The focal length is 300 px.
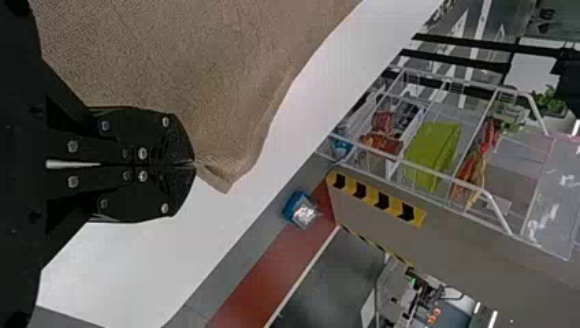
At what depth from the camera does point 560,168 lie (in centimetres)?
154.5

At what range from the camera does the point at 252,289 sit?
2.161 m

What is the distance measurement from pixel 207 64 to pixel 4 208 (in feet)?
0.727

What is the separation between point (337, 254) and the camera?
3.377 m

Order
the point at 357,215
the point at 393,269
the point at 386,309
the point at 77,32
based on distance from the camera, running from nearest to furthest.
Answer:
1. the point at 77,32
2. the point at 357,215
3. the point at 393,269
4. the point at 386,309

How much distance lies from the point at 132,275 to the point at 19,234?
0.258m

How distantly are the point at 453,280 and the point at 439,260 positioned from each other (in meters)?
0.246

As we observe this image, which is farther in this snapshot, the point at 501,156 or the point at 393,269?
the point at 393,269

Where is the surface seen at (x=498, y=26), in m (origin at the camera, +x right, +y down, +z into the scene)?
(4.510, -3.013, 6.499)

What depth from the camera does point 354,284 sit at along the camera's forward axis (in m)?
4.546

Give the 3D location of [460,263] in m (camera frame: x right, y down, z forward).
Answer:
(1.165, 0.706, 2.071)

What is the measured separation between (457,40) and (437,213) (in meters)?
1.188

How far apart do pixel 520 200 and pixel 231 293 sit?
201.8cm

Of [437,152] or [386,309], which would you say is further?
[386,309]

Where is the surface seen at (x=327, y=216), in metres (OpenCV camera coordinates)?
(0.311, 0.507, 2.798)

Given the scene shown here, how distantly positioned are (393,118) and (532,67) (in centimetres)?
977.1

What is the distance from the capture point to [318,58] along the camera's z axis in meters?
0.436

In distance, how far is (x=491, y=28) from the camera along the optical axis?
231.10 inches

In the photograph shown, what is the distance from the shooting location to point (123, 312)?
0.326 metres

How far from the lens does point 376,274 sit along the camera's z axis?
18.368 feet

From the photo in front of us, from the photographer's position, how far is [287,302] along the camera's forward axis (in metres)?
2.771

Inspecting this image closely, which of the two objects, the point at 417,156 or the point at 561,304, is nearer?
the point at 417,156

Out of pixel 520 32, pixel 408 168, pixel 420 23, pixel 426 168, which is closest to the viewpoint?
pixel 420 23
